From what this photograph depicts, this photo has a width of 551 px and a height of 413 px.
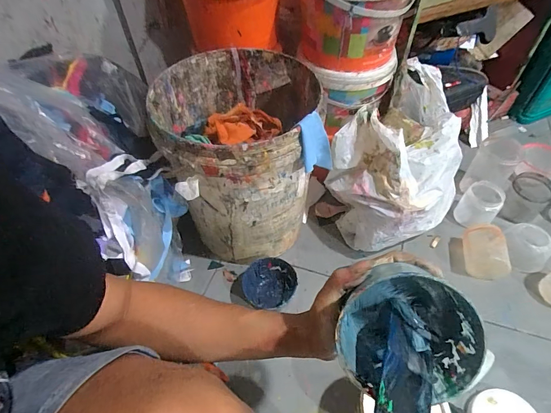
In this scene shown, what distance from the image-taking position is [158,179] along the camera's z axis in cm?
63.6

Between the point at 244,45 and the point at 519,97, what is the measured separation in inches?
35.31

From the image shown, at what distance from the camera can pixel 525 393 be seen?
616 millimetres

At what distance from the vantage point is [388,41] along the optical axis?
654mm

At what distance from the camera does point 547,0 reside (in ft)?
2.866

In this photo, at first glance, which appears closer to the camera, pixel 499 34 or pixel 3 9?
pixel 3 9

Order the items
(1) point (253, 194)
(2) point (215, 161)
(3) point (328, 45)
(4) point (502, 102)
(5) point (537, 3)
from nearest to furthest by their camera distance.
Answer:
(2) point (215, 161)
(1) point (253, 194)
(3) point (328, 45)
(5) point (537, 3)
(4) point (502, 102)

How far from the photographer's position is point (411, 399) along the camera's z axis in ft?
0.814

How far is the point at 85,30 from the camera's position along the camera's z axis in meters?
0.801

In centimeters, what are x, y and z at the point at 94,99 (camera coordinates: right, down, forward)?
(-39.4, -23.2, 73.5)

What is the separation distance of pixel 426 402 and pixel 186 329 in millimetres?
241

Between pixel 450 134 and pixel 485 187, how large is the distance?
0.281m

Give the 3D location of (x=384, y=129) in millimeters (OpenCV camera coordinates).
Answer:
(213, -151, 661)

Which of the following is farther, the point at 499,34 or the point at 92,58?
the point at 499,34

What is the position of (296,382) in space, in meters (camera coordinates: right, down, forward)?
(0.039, 0.329, 0.629)

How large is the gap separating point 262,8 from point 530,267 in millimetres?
794

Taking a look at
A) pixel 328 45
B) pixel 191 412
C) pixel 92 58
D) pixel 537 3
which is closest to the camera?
pixel 191 412

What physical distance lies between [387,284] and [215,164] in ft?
1.030

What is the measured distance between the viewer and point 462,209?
0.866m

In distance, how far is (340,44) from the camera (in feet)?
2.104

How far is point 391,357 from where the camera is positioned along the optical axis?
26.2 centimetres

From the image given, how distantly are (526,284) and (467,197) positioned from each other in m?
0.234

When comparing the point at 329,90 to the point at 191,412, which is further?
the point at 329,90
